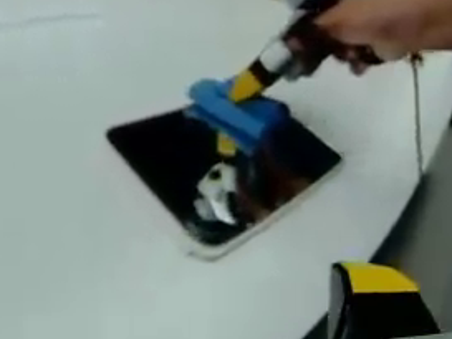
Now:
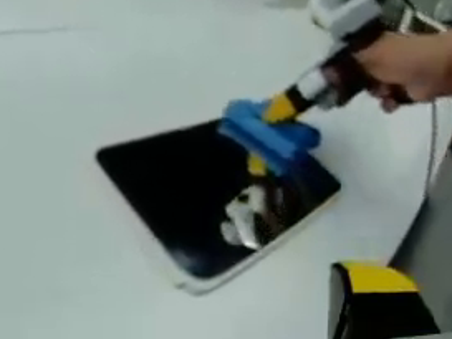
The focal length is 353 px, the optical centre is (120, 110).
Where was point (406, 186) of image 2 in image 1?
[403, 159]
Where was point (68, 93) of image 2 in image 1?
[76, 77]
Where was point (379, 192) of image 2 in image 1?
[380, 165]
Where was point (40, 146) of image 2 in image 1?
[52, 128]
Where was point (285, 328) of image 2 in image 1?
[292, 292]
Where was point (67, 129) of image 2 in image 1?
[76, 111]
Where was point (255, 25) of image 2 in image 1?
[256, 7]
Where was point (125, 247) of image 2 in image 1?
[137, 218]
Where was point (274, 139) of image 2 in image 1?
moved
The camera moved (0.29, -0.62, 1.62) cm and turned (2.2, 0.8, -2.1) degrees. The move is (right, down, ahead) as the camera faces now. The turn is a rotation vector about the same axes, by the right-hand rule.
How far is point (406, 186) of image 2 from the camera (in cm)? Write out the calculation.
Match in image 1: (403, 159)
Lens distortion: too large to triangulate
Depth ≈ 34.8 cm
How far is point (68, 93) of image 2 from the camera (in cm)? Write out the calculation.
Match in image 1: (76, 77)
Lens distortion: small
With the camera's turn undone = (76, 77) rotated by (-2.2, -0.8, 2.1) degrees = (72, 89)
Disparity in x = 72 - 68 = 4 px, too small to triangulate
Depth ≈ 42.3 cm
